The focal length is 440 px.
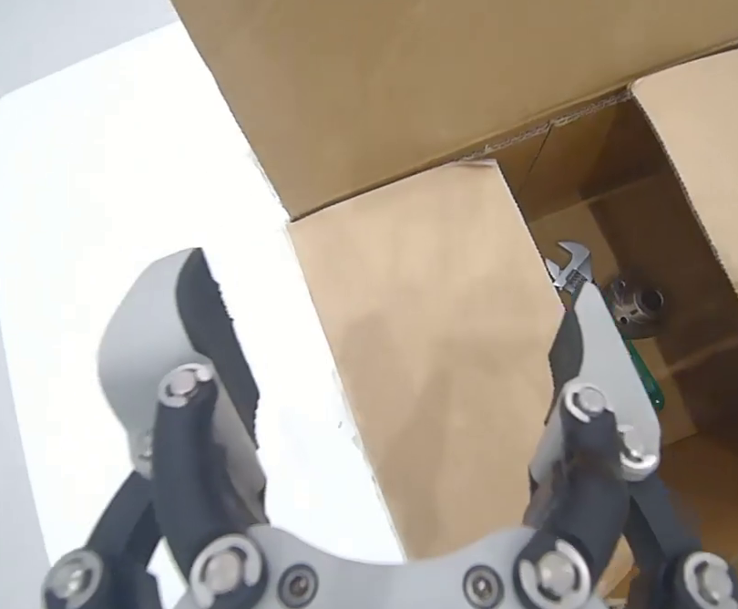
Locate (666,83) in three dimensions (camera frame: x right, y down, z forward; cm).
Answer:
(16.0, -11.9, 21.4)

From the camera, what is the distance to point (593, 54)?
0.678 ft

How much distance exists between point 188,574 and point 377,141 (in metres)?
0.193

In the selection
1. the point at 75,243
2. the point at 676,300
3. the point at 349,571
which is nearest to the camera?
the point at 349,571

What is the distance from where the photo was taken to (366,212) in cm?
23.5

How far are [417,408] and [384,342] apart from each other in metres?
0.037

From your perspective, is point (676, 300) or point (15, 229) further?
point (15, 229)

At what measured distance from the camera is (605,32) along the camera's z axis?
201 mm

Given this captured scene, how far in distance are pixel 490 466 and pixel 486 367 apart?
0.047m

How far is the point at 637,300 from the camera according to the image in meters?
0.332

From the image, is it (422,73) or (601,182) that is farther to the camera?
(601,182)

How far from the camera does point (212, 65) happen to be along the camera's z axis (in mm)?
171

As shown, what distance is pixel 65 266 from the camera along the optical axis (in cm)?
42.2

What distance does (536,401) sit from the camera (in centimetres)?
21.2

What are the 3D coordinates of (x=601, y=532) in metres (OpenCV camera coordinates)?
(0.036, 0.036, 0.066)

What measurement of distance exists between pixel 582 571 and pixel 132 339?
0.089 metres

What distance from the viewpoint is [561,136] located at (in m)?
0.248

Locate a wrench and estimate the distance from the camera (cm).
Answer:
(572, 269), 35.3 cm
